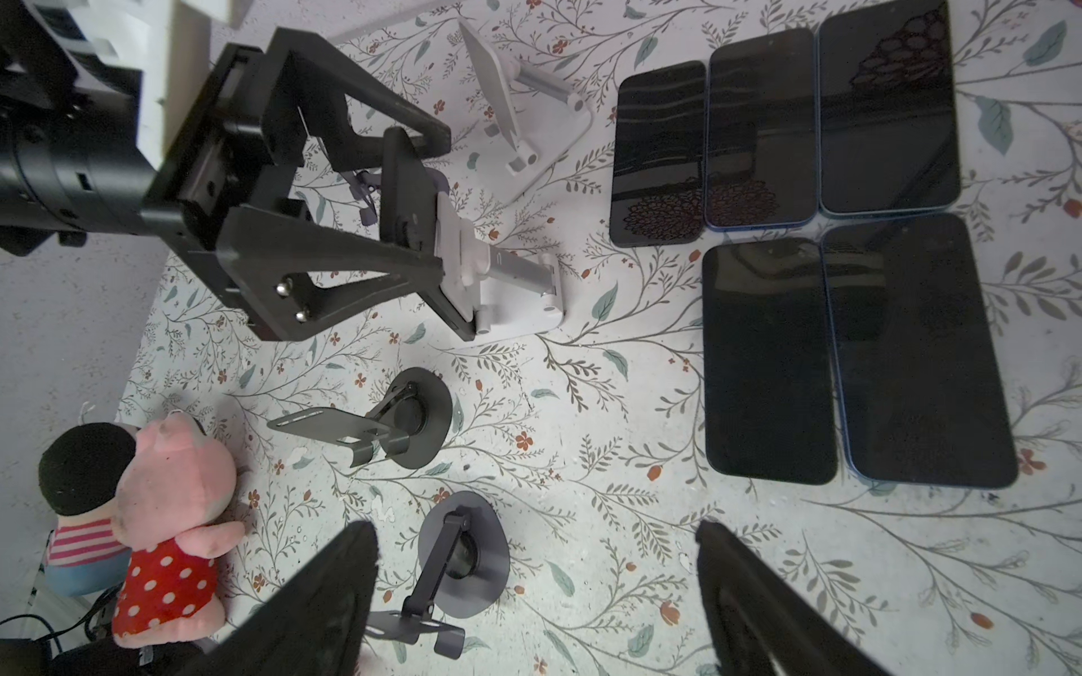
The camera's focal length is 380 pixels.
(1) Suppose two grippers wait at opposite side edges of the image. Which one, right or left, has the shorter reach to the glossy black phone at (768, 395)?
1) left
2) right
Solution: 2
(2) Suppose a robot drags the glossy black phone a little to the left. Relative to the image, is that toward the centre or away from the centre?
1) away from the centre
2) toward the centre
Solution: 2
